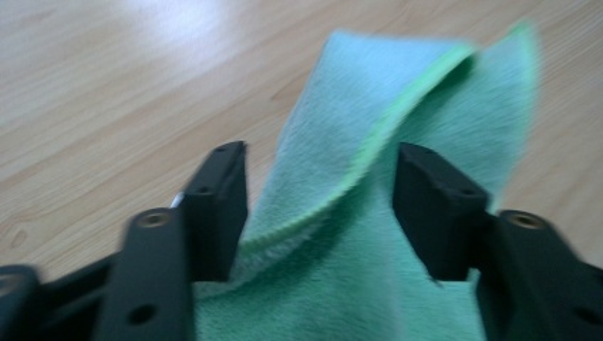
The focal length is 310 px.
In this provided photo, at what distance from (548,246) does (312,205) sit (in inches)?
3.92

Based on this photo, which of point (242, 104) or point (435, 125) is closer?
point (435, 125)

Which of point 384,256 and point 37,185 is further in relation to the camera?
point 37,185

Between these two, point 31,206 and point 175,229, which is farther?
point 31,206

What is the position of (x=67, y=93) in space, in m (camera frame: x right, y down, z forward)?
(-0.154, -0.051, 0.202)

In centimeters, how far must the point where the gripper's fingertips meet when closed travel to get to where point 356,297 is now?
6.4

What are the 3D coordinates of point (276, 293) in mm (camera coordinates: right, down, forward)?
(-12, 57, 144)

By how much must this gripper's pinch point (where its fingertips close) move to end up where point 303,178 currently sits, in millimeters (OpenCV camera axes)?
(-9, 2, 53)

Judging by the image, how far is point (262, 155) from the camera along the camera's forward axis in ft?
0.600

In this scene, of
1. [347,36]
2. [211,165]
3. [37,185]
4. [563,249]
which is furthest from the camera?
[347,36]

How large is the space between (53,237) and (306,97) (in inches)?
6.32

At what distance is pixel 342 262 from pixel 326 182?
40 millimetres

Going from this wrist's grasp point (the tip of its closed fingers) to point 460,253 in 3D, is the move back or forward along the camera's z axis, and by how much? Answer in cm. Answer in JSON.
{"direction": "back", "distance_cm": 3.6}

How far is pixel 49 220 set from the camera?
0.164 m

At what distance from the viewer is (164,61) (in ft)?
0.706

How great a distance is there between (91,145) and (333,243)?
15.4 cm

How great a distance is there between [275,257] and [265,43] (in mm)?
155

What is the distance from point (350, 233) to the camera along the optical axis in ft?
0.520

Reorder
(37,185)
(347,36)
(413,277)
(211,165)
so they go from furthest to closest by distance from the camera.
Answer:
1. (347,36)
2. (37,185)
3. (413,277)
4. (211,165)

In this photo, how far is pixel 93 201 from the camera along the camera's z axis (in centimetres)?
16.9

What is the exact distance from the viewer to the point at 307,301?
0.464 ft

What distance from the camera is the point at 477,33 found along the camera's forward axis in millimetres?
232

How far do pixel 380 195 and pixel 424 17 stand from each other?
160 mm

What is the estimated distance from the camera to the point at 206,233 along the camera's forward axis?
0.255ft

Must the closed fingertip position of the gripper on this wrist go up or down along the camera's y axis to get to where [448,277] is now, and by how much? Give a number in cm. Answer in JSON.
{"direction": "down", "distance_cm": 2.5}

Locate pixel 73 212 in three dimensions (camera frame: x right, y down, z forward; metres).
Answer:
(-0.124, 0.023, 0.166)

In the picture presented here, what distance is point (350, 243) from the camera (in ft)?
0.511
